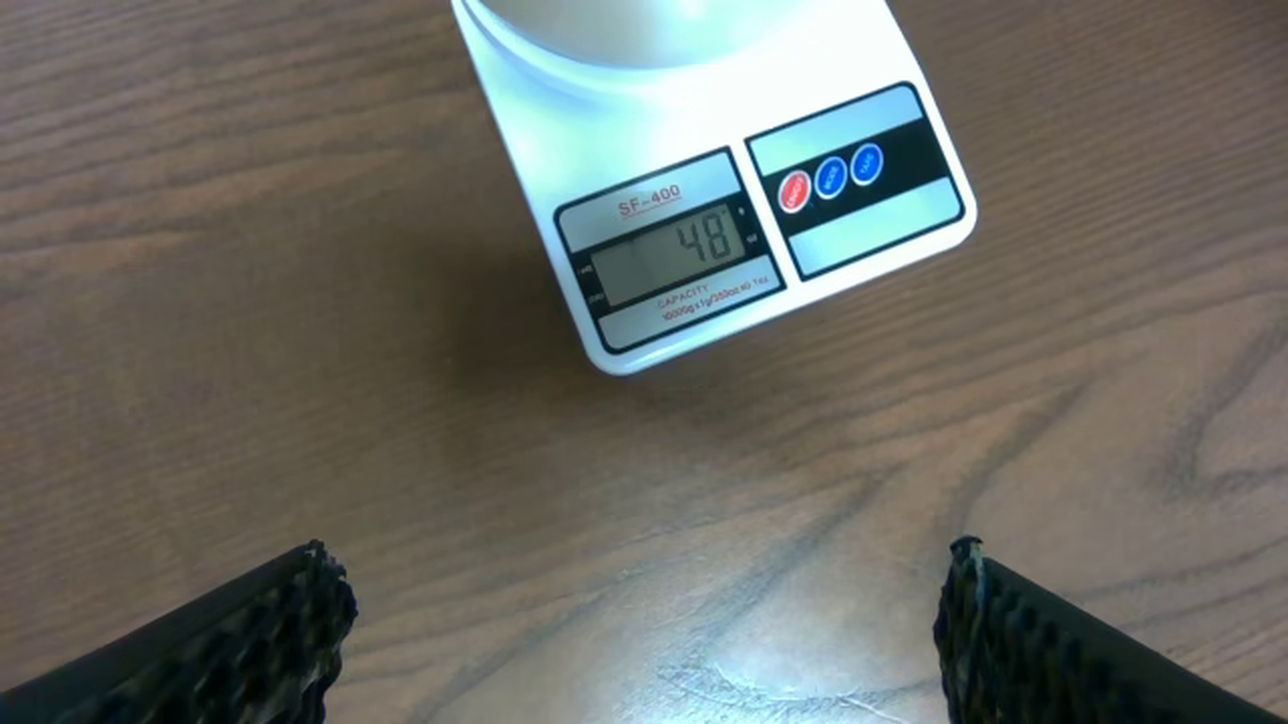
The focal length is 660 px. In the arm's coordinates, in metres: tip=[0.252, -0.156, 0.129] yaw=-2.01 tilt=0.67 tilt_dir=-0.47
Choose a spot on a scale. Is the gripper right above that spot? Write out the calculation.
Scale: at (745, 179)
Where the gripper would land: (632, 541)
Error right in the picture ≈ 0.038 m
Error up in the picture ≈ 0.125 m
Picture right, in the arm's axes = (cos(yaw), sin(yaw)) = (cos(-2.01), sin(-2.01)) = (-0.425, -0.905)
Picture up, in the arm's axes = (-sin(yaw), cos(yaw)) = (0.905, -0.425)
Move = error right × picture right + error up × picture up = 0.038 × (-0.425, -0.905) + 0.125 × (0.905, -0.425) = (0.097, -0.088) m
Target = tip + move = (0.252, -0.156) + (0.097, -0.088) = (0.349, -0.244) m
Length of the move = √(0.097² + (-0.088)²) = 0.131 m
Lined up (within 0.02 m)? 0.131 ≥ 0.02, so no
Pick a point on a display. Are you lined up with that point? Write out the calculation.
Display: at (691, 244)
Where the gripper would land: (632, 541)
Error right in the picture ≈ 0.019 m
Error up in the picture ≈ 0.102 m
Picture right, in the arm's axes = (cos(yaw), sin(yaw)) = (cos(-2.01), sin(-2.01)) = (-0.425, -0.905)
Picture up, in the arm's axes = (-sin(yaw), cos(yaw)) = (0.905, -0.425)
Move = error right × picture right + error up × picture up = 0.019 × (-0.425, -0.905) + 0.102 × (0.905, -0.425) = (0.084, -0.061) m
Target = tip + move = (0.252, -0.156) + (0.084, -0.061) = (0.336, -0.217) m
Length of the move = √(0.084² + (-0.061)²) = 0.104 m
Lined up (within 0.02 m)? 0.104 ≥ 0.02, so no
